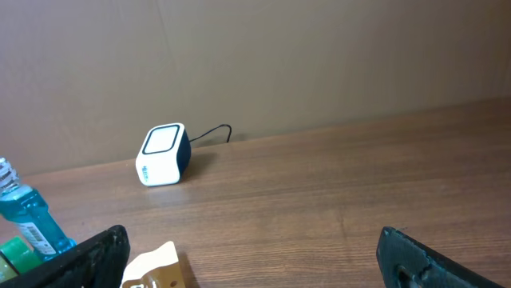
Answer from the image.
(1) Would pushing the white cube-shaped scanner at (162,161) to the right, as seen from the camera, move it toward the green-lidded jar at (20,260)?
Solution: No
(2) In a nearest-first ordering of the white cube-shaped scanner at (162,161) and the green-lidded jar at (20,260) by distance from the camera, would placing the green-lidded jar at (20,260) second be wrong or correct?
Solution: Wrong
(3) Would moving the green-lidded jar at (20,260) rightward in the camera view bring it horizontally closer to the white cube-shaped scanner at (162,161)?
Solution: Yes
